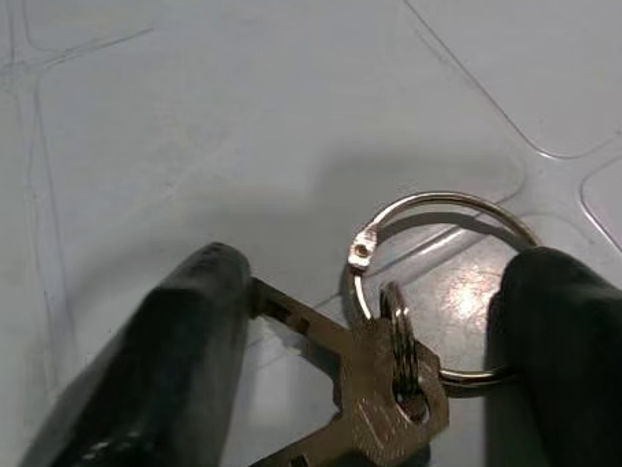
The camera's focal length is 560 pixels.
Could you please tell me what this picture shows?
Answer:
It shows metal keys on a ring, lying on a pale surface between the two dark fingers of a gripper.
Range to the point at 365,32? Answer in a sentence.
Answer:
From the lens, the point at 365,32 is about 16.4 cm away.
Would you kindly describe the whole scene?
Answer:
Two dark gripper fingers reach in from the bottom corners towards some keys attached to a shiny metal ring. They are on a pale grey or white surface marked with lines and rounded outlines, and soft shadows fall across it.
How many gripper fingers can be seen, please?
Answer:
There are two gripper fingers in view.
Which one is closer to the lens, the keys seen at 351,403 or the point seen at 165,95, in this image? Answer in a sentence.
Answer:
Comparing the keys seen at 351,403 with the point seen at 165,95, the nearer to the camera is the keys.
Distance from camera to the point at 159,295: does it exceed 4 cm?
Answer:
yes
